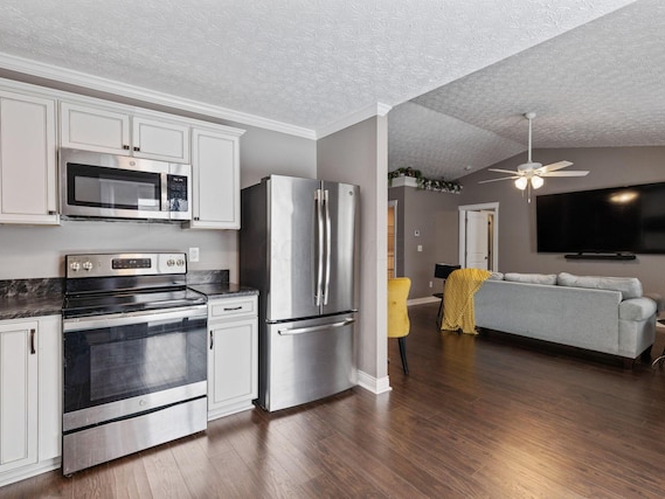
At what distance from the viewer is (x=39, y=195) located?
6.99 feet

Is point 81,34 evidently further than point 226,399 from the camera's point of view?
No

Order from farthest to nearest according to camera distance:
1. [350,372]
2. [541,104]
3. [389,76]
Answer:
[541,104]
[350,372]
[389,76]

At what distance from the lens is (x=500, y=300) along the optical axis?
4.49m

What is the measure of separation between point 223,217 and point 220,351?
102 centimetres

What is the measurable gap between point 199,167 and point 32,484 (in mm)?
2117

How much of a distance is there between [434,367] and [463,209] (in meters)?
5.07

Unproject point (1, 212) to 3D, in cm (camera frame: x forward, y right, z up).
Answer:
(204, -191, 22)

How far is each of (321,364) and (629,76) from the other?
3717mm

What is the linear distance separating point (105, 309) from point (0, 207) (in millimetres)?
854

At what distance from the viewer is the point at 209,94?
275 cm

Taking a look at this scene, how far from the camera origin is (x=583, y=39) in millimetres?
2672

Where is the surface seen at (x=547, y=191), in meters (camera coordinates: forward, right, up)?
(6.63, 4.06, 1.10)

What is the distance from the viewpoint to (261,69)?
237cm

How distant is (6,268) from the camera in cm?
228

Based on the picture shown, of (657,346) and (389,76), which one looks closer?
(389,76)

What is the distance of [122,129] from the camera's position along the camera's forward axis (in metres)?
2.39

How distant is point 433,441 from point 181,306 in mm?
1825

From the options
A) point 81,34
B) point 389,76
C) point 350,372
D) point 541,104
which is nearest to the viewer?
point 81,34

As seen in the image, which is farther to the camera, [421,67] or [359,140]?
[359,140]

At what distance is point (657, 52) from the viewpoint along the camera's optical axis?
267cm

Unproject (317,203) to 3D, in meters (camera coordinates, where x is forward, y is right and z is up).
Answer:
(2.79, -0.12, 0.36)

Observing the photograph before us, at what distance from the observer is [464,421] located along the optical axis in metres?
2.50
